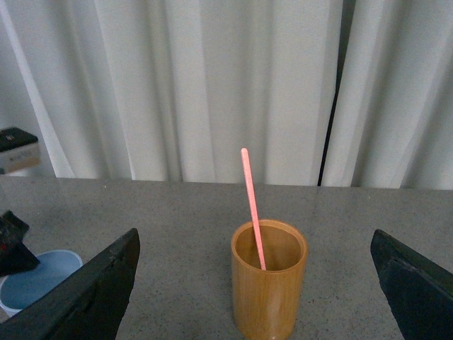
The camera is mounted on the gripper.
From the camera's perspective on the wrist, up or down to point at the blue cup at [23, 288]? Down
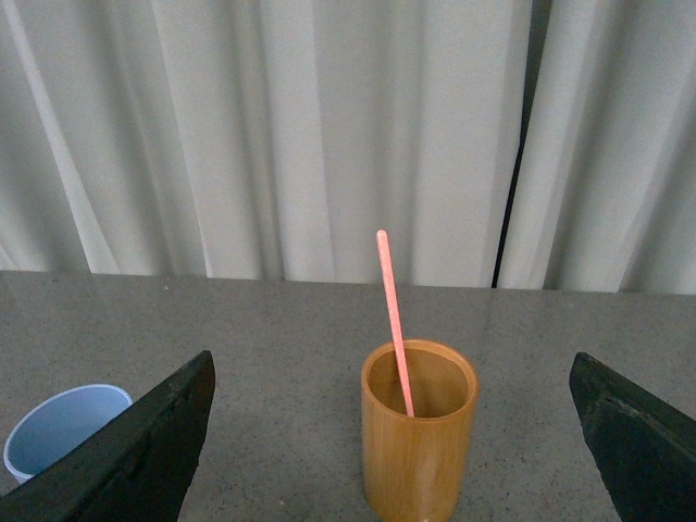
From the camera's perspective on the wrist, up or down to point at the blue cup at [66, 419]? Down
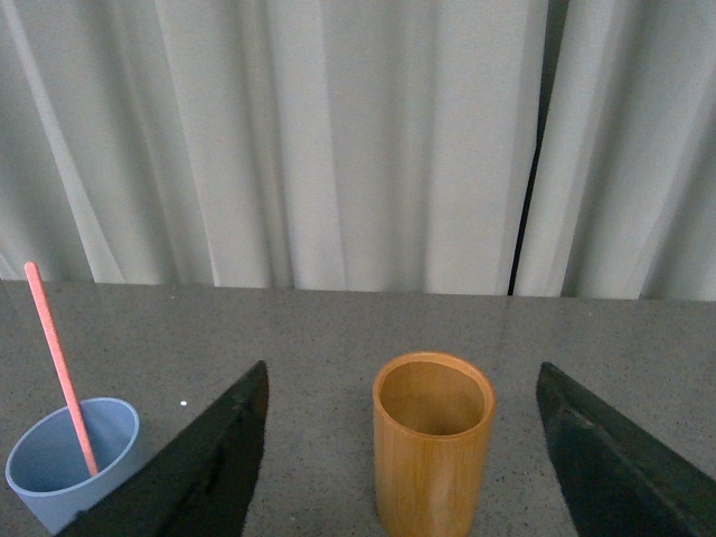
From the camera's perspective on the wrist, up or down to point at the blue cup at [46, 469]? Down
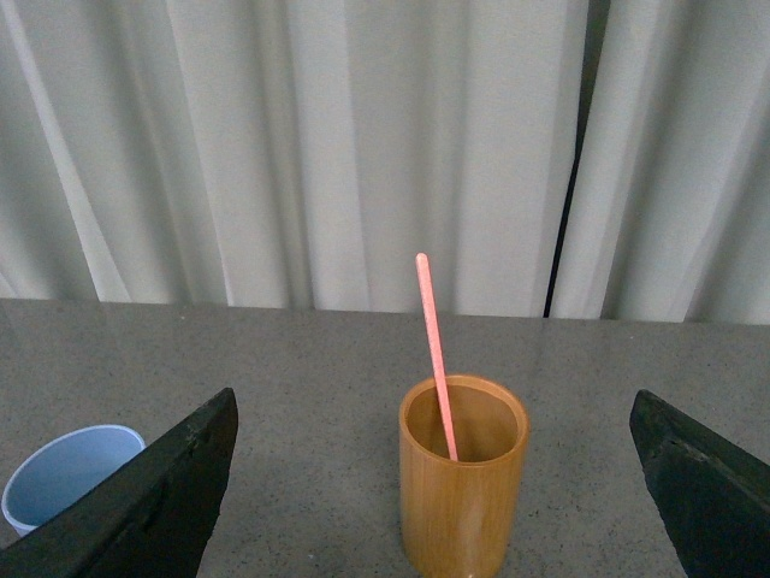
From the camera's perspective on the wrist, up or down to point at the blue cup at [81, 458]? Down
